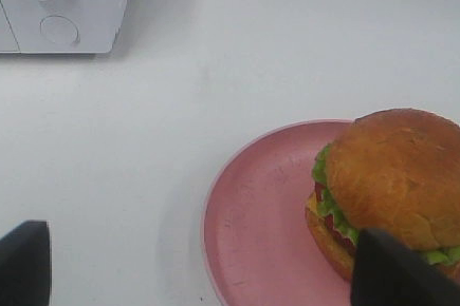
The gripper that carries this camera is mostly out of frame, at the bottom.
<question>In the approach direction, what's the distance between the fingertips and the round pink plate at (265,250)? (in cm) Digits only.</question>
<answer>23.4</answer>
<question>Is the burger at (407,180) right of the gripper or left of it?</question>
<answer>right</answer>
<question>The round pink plate at (265,250): left or right of the hand?</question>
<answer>right</answer>
